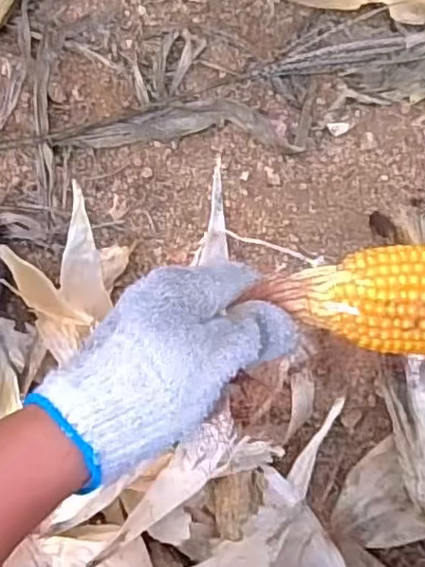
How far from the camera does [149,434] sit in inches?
10.89

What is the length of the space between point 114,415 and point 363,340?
123 mm

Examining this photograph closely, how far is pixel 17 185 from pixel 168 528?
15.57 inches

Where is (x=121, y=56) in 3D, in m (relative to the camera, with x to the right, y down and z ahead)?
(-0.110, -0.277, 0.749)

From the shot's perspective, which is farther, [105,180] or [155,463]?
[105,180]

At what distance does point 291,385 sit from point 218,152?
26.4 cm

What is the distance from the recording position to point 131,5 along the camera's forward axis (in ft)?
2.584

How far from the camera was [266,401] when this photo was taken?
0.689 metres

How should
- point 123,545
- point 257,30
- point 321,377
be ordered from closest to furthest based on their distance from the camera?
point 123,545 → point 321,377 → point 257,30

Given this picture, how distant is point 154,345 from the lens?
0.282m

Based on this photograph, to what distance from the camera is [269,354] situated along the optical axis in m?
0.318

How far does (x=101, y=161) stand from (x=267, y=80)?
22.4 cm

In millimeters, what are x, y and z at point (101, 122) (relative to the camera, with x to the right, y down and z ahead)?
(-128, -186, 714)

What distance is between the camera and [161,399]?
277mm

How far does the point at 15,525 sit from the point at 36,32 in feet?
2.113

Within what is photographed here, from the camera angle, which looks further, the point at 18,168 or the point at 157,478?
the point at 18,168

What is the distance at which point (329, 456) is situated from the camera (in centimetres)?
72.1

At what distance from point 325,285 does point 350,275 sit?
0.012 m

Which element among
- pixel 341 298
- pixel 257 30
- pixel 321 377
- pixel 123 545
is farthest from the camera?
pixel 257 30

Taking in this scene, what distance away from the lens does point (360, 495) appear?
0.711m

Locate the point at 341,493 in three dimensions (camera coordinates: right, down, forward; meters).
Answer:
(0.131, 0.213, 0.715)

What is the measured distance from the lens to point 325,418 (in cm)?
70.5

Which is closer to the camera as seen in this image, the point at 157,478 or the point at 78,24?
the point at 157,478
